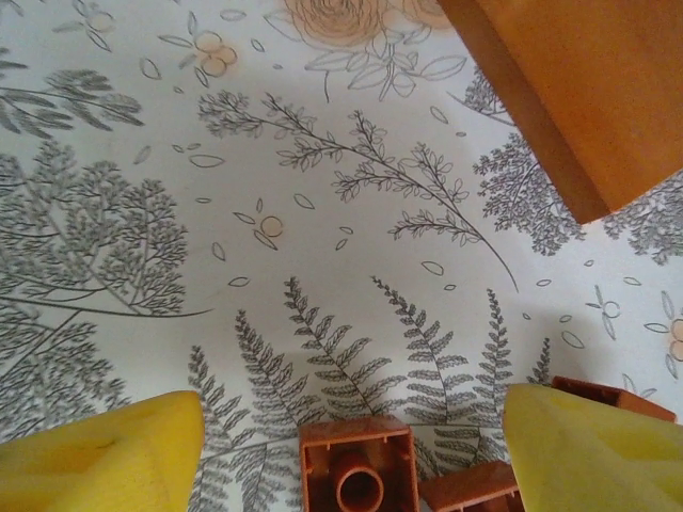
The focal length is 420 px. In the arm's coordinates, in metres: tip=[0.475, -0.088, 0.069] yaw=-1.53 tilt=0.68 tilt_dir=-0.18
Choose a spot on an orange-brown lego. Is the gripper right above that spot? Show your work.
Orange-brown lego: at (356, 461)
Spot straight below the gripper: (327, 388)
Error right in the picture ~ 0.006 m
Error up in the picture ~ -0.018 m
Picture right, in the arm's axes = (cos(yaw), sin(yaw)) = (cos(-1.53), sin(-1.53)) = (0.041, -0.999)
Picture up, in the arm's axes = (-sin(yaw), cos(yaw)) = (0.999, 0.041)
Move = error right * picture right + error up * picture up = 0.006 * (0.041, -0.999) + (-0.018) * (0.999, 0.041) = (-0.018, -0.007) m
Goal = tip + move = (0.475, -0.088) + (-0.018, -0.007) = (0.457, -0.095) m
Distance to move = sqrt((-0.018)**2 + (-0.007)**2) = 0.019 m
Lined up (within 0.02 m)? 0.019 < 0.02, so yes
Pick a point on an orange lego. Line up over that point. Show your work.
Orange lego: at (485, 488)
Spot straight below the gripper: (327, 388)
Error right in the picture ~ 0.045 m
Error up in the picture ~ -0.029 m
Picture right, in the arm's axes = (cos(yaw), sin(yaw)) = (cos(-1.53), sin(-1.53)) = (0.041, -0.999)
Picture up, in the arm's axes = (-sin(yaw), cos(yaw)) = (0.999, 0.041)
Move = error right * picture right + error up * picture up = 0.045 * (0.041, -0.999) + (-0.029) * (0.999, 0.041) = (-0.027, -0.046) m
Goal = tip + move = (0.475, -0.088) + (-0.027, -0.046) = (0.448, -0.134) m
Distance to move = sqrt((-0.027)**2 + (-0.046)**2) = 0.053 m
Lined up before moving (within 0.02 m)? 0.053 >= 0.02, so no
